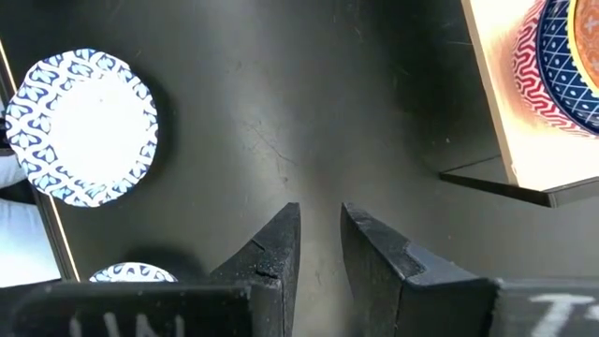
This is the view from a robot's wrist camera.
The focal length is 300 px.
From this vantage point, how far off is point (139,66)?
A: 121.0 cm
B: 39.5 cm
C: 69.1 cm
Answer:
B: 39.5 cm
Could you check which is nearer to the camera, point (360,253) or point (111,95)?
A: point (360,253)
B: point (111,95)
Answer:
A: point (360,253)
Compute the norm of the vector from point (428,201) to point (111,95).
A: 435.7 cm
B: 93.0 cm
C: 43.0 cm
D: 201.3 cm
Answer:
C: 43.0 cm
